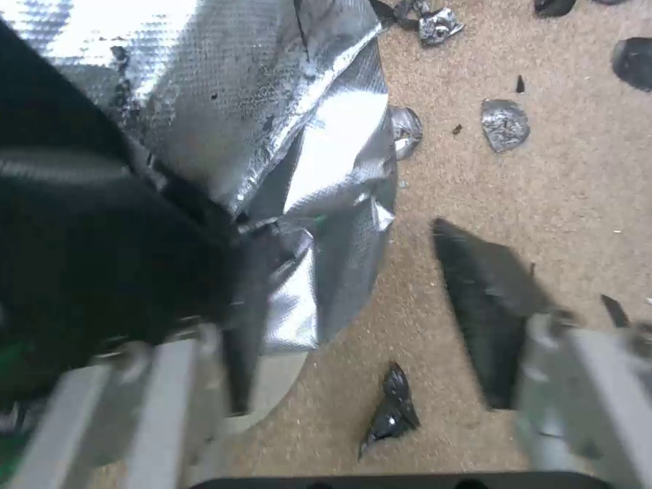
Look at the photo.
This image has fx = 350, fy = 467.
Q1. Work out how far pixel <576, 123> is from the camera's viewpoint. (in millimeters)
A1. That's 383 mm.

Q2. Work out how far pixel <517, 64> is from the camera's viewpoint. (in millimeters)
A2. That's 421 mm.

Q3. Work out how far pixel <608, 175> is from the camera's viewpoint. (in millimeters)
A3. That's 355 mm.

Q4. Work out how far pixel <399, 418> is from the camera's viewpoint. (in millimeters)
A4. That's 344 mm.

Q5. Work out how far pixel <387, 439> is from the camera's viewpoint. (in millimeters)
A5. That's 342 mm.

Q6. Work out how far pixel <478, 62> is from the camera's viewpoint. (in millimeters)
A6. That's 431 mm.

